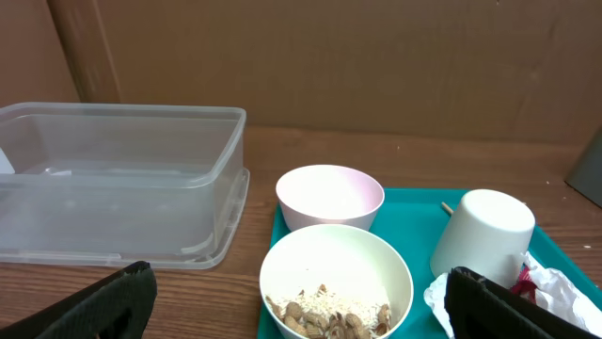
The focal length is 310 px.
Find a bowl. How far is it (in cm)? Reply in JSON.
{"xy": [335, 255], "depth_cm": 29.0}
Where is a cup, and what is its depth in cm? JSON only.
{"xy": [485, 238], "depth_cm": 25.4}
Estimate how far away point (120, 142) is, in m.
0.451
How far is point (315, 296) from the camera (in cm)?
26.0
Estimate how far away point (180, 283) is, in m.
0.289
